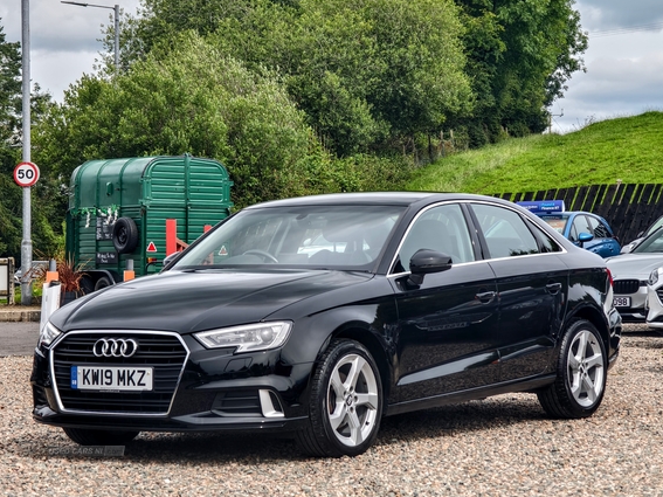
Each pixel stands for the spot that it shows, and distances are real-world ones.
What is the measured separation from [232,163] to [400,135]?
87.9 feet

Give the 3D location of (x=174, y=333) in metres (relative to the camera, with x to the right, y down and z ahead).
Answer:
(-0.84, 0.46, 6.48)

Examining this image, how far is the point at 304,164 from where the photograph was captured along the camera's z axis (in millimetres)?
41591

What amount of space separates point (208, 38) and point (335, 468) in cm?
4876

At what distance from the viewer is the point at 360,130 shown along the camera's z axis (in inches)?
2160

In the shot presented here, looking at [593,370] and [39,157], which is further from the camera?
[39,157]

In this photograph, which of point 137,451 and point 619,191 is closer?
point 137,451

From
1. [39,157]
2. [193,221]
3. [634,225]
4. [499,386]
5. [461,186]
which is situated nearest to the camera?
[499,386]

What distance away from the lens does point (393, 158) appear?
60377 millimetres

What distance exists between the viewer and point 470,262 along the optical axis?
317 inches

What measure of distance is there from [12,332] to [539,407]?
39.1 feet

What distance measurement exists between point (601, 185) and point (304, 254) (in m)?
32.2

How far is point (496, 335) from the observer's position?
8.03m

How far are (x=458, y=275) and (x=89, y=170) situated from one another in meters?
16.2

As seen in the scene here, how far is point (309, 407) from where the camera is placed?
654cm

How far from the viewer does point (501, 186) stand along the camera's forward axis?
179 feet

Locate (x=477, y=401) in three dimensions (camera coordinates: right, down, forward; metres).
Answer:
(1.18, 1.23, 9.71)

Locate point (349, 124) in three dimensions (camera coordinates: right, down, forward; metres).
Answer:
(0.80, -5.63, 54.87)

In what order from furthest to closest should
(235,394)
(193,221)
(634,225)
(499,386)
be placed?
(634,225), (193,221), (499,386), (235,394)

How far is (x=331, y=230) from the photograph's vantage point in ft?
25.5

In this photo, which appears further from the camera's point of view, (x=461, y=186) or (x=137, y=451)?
(x=461, y=186)

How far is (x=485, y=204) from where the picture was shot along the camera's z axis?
8720 millimetres

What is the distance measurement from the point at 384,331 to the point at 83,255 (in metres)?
16.5
